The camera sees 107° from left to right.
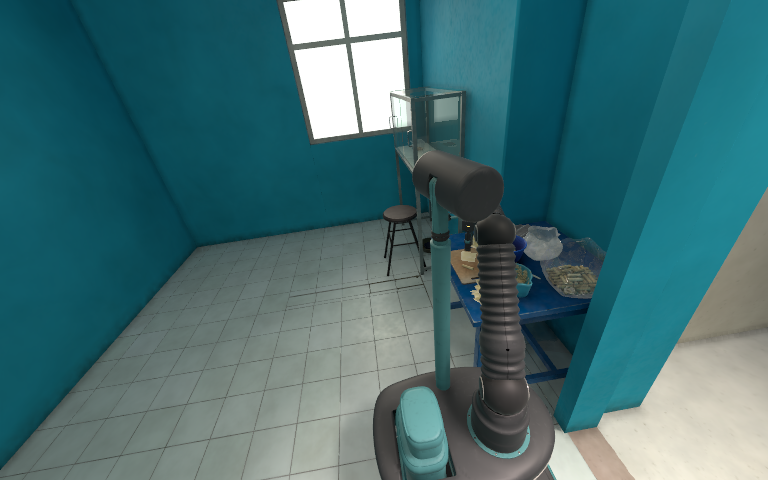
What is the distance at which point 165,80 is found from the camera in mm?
2290

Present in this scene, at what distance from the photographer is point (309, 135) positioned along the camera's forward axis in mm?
2649

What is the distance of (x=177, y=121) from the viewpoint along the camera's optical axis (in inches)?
95.98

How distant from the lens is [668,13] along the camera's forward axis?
80.9 centimetres

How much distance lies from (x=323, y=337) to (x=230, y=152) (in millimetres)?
1927

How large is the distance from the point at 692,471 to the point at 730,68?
1334mm

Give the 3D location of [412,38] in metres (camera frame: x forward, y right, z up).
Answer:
(2.343, 0.233, 1.649)

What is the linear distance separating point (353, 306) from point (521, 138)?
1.409 meters

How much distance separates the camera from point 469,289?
1.103 meters

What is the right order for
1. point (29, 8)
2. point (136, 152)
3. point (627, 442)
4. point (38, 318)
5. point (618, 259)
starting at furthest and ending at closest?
1. point (136, 152)
2. point (29, 8)
3. point (38, 318)
4. point (627, 442)
5. point (618, 259)

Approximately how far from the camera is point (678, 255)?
29.80 inches

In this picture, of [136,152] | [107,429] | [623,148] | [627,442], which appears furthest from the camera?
[136,152]

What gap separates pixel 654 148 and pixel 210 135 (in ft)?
9.612

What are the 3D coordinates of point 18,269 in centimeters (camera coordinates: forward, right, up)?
(147.9, -188.8, -15.2)

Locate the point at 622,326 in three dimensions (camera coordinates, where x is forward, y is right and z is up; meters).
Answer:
(0.876, 0.730, -0.265)

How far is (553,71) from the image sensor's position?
3.819 ft

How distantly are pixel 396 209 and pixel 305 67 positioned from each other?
1463 millimetres

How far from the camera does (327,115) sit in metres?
2.606

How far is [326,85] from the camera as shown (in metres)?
2.490

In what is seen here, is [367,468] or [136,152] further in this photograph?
[136,152]

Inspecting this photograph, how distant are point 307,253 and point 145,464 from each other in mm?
1679

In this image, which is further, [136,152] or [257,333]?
[136,152]

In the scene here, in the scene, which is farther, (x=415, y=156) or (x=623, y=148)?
(x=415, y=156)
